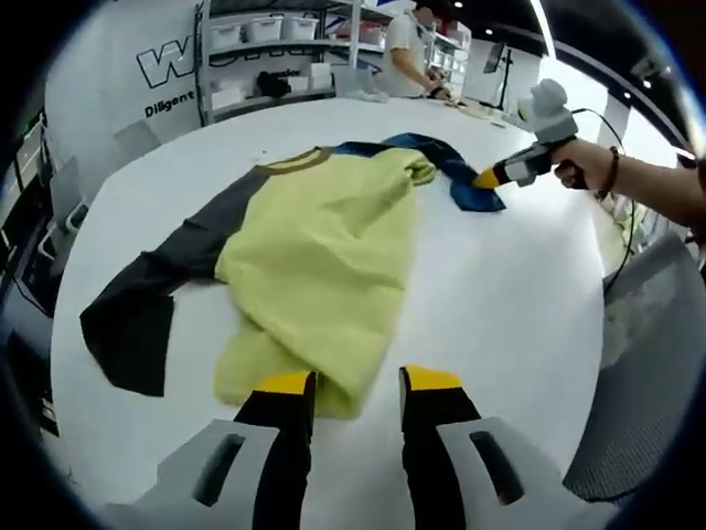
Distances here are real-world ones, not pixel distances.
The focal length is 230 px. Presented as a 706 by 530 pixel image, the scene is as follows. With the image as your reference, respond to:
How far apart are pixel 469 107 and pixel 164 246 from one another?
182.2 centimetres

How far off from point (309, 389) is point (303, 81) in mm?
2560

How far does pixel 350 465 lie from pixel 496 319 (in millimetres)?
152

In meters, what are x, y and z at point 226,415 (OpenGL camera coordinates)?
(-0.082, -0.094, -0.107)

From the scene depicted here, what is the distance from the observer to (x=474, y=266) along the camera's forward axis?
0.204 metres

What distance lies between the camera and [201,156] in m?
0.398

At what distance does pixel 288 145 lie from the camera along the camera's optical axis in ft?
1.343

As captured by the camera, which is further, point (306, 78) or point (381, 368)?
point (306, 78)

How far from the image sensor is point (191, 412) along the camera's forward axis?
102mm

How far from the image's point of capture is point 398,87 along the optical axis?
4.007 ft

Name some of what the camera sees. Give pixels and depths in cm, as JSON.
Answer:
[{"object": "white table", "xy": [519, 298], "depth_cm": 18.0}]

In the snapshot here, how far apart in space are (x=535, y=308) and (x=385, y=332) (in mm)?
150

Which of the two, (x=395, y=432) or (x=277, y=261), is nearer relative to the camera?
(x=395, y=432)

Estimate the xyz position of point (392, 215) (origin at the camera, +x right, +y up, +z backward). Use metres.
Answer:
(0.036, 0.052, -0.246)

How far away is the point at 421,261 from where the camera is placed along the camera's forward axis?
20.4 centimetres

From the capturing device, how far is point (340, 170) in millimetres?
312

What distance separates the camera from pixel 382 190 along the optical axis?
0.776ft
